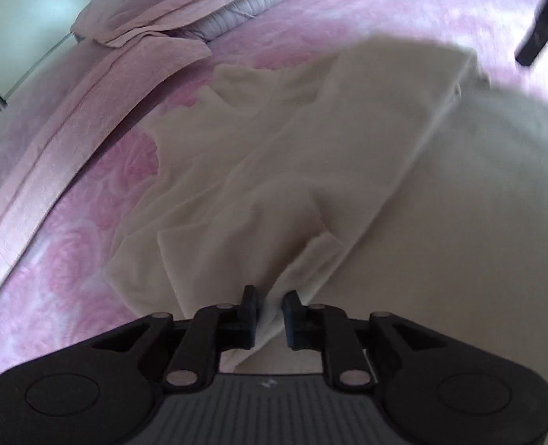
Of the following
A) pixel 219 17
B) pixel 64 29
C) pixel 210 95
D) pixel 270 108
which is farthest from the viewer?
pixel 64 29

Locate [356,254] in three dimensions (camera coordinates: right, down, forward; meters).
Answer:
(0.051, 0.020, 0.176)

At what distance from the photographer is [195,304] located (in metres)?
0.160

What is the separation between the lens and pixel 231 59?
40.0 centimetres

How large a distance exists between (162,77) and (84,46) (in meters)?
0.184

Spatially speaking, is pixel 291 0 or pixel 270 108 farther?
pixel 291 0

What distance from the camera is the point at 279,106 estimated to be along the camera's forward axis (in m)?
0.274

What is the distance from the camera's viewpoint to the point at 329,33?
35.6cm

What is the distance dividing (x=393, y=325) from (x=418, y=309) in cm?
8.1

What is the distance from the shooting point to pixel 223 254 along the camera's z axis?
16.9cm

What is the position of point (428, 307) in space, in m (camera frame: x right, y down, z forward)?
(0.089, 0.049, 0.147)

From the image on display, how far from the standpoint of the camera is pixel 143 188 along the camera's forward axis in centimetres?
28.4

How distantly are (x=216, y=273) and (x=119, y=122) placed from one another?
328 mm

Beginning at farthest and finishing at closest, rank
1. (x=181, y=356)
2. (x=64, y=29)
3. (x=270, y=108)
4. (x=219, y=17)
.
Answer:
(x=64, y=29), (x=219, y=17), (x=270, y=108), (x=181, y=356)

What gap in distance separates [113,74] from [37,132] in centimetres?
13.8

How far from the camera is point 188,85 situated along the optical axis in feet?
1.296

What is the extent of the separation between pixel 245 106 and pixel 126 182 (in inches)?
6.34

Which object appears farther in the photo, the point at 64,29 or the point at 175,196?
the point at 64,29

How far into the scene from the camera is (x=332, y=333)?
3.26 inches

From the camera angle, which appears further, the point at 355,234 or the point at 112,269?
the point at 112,269

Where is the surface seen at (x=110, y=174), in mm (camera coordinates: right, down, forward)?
(-210, -62, 332)

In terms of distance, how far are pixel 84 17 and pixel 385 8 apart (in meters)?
0.659

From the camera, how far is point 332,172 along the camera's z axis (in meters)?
0.191
